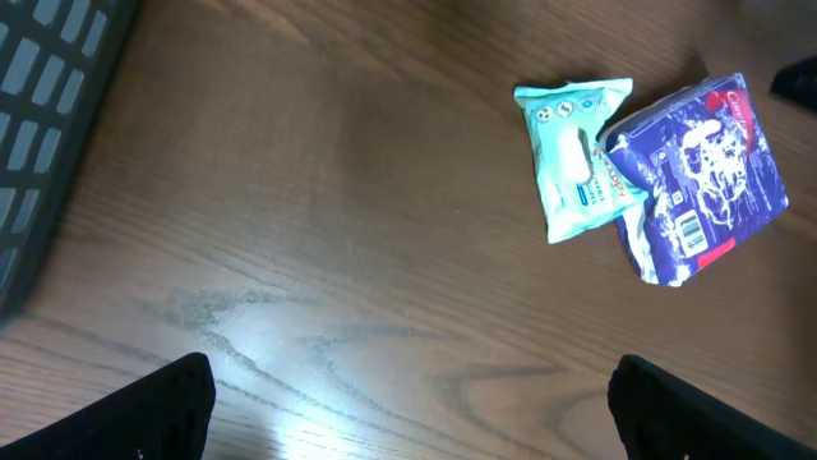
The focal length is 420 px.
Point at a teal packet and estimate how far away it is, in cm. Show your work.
Location: (589, 193)
Edges: (572, 83), (604, 223)
Span in the image = √((604 - 572)² + (223 - 83)²) = 144 px
Physical span ≈ 11.4 cm
Distance from the camera = focal length × physical span / span in the image = 420 × 11.4 / 144 = 33.2 cm
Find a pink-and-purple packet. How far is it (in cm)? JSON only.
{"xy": [687, 148], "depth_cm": 30.6}
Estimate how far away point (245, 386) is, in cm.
30.8
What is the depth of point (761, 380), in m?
0.395
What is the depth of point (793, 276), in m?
0.399
